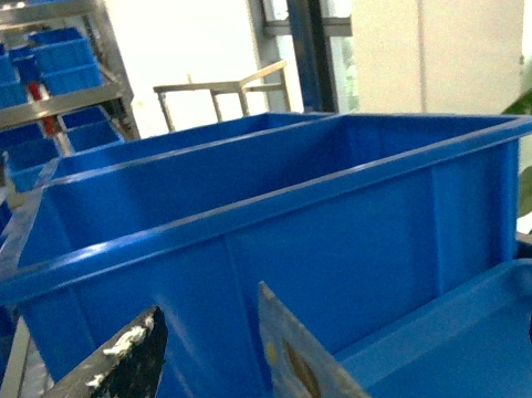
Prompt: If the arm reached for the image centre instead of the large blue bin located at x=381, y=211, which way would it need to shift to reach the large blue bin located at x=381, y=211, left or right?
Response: Right.

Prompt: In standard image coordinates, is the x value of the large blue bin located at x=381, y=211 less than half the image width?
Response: No.

